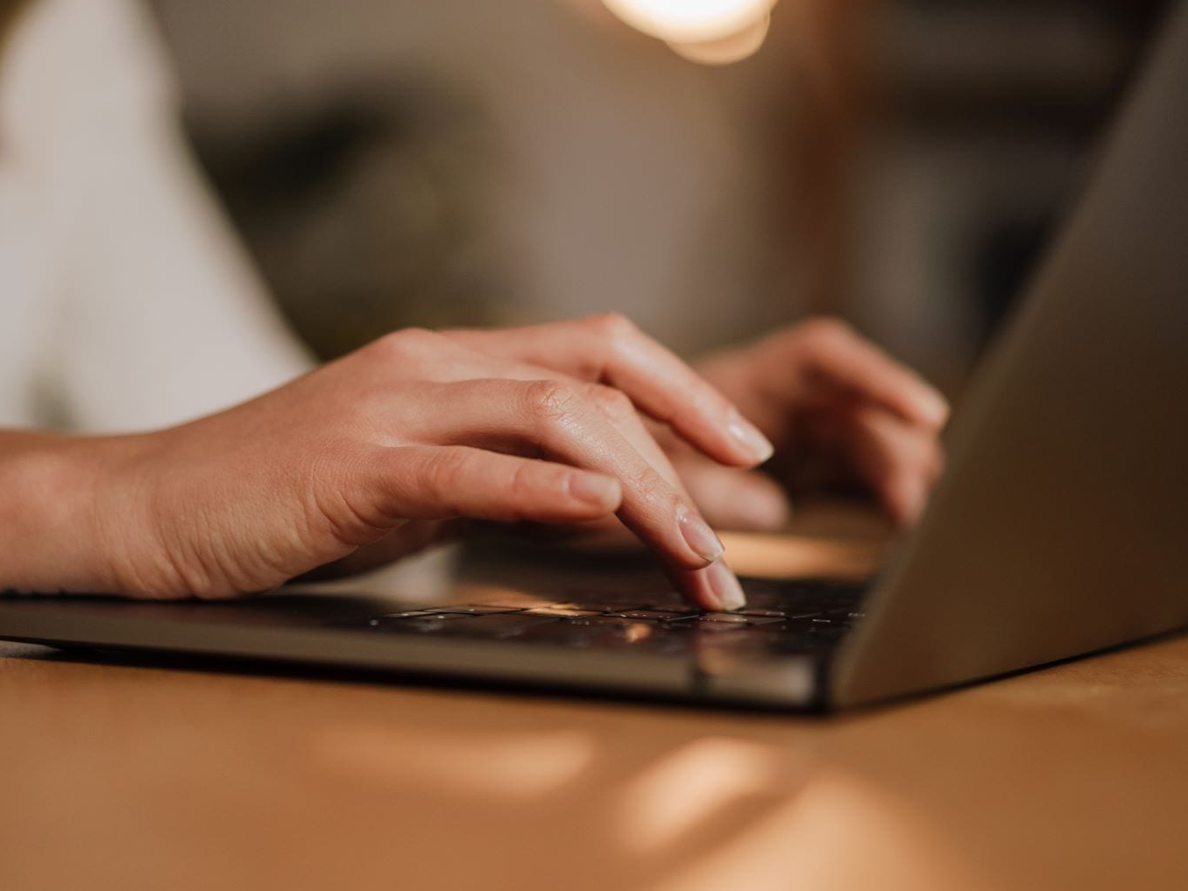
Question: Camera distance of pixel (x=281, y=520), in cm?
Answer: 43.5 centimeters

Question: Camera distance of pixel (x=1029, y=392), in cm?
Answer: 32.1 centimeters

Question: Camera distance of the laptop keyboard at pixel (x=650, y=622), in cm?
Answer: 39.7 centimeters

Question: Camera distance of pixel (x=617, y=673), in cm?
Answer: 33.4 centimeters

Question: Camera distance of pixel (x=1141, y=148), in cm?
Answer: 31.4 centimeters

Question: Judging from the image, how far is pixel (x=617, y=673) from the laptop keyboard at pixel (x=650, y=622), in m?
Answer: 0.064 meters

